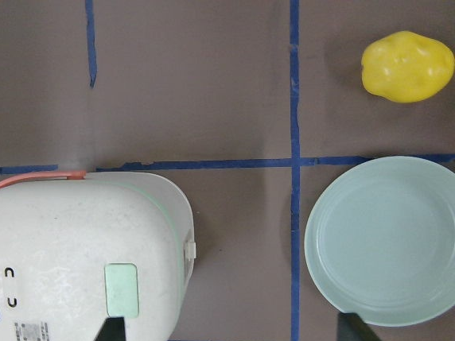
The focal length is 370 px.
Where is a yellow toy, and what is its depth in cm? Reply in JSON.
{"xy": [407, 65], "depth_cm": 37.1}
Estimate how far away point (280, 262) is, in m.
0.462
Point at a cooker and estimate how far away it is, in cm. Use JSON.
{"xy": [65, 262], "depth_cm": 29.2}
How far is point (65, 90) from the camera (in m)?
0.463
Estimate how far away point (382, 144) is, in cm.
42.9
